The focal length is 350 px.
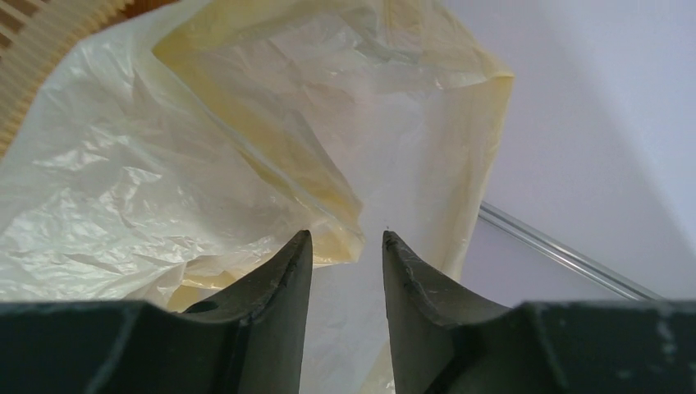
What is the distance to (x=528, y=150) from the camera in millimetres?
558

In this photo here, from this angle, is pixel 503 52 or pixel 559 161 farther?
pixel 559 161

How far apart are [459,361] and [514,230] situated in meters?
0.793

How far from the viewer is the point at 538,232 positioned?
0.744 meters

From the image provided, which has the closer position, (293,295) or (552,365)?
(552,365)

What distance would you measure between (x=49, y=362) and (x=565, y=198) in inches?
27.26

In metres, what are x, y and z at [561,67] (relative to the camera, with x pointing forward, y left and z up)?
(0.417, -0.253, 0.156)

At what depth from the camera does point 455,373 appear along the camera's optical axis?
0.056 metres

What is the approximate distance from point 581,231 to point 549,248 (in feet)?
0.350

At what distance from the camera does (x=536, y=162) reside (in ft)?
1.872

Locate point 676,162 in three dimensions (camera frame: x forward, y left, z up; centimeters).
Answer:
(42.6, -39.9, 4.4)

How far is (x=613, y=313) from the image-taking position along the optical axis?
33 mm

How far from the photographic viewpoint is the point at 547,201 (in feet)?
2.085

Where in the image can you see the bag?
(271,157)

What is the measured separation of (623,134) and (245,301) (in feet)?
1.723

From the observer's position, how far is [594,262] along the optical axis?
0.709 metres

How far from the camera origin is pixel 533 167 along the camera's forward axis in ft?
1.915

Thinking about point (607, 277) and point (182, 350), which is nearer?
point (182, 350)
